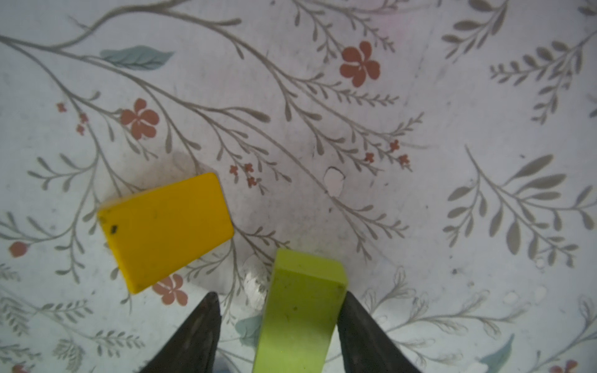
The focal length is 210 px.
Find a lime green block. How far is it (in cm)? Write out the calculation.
Pixel: (309, 281)
Opposite edges: (265, 310), (335, 324)
Apparent size = sqrt((335 - 265)**2 + (324 - 310)**2) = 71 px
Real size ~ 2.8 cm
Depth = focal length * real size / apparent size = 210 * 2.8 / 71 = 8.3 cm
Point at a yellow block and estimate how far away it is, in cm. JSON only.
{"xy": [162, 226], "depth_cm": 7.6}
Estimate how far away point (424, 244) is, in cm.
9.1
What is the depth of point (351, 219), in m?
0.09
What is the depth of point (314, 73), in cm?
8.0
